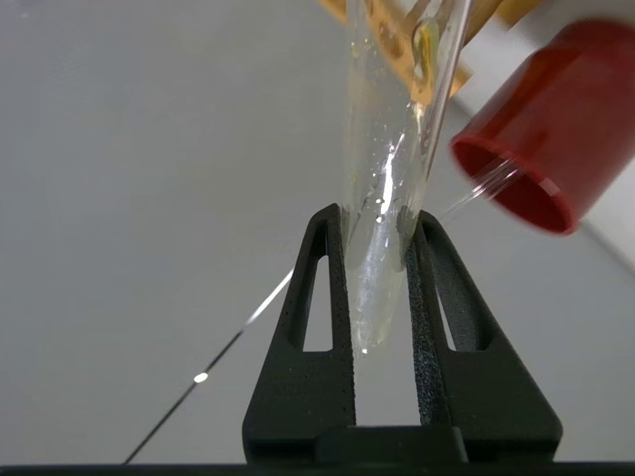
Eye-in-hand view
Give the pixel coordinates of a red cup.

(563,125)

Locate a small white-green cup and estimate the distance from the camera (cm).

I can't spot any small white-green cup.

